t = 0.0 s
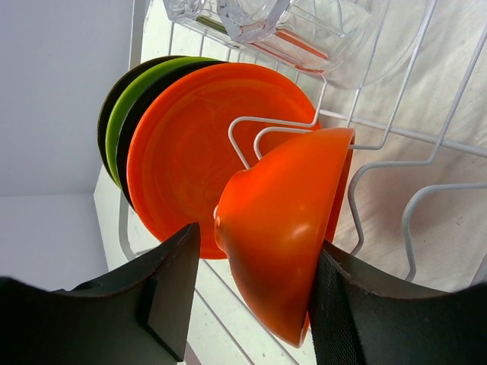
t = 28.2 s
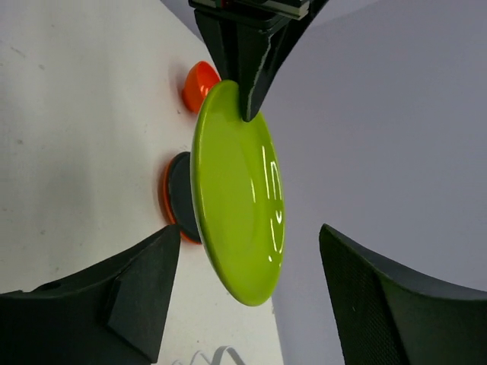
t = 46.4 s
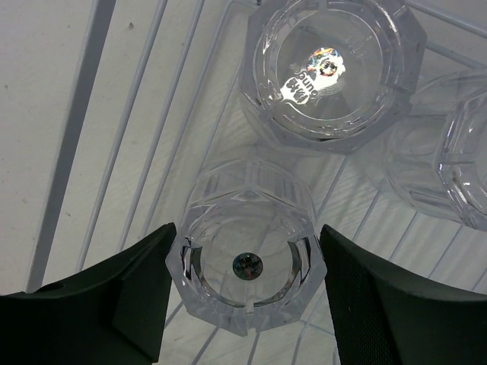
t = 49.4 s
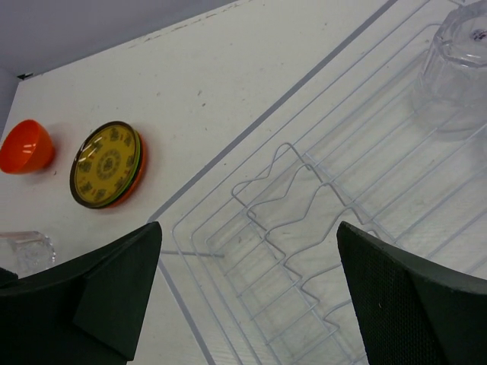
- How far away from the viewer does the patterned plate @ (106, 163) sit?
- 50.0 cm.
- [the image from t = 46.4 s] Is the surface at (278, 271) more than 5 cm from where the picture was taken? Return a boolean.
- True
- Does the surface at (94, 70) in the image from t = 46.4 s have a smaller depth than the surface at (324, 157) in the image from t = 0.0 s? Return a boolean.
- False
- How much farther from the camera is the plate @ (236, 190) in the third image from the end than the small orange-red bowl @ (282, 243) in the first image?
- 10.4 cm.
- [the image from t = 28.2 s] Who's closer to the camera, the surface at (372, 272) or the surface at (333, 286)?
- The surface at (372, 272).
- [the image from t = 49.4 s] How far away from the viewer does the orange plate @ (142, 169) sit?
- 48.0 cm.
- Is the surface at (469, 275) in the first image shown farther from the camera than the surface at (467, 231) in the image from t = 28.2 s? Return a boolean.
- False
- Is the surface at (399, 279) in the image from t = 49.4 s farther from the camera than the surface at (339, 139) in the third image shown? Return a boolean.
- False
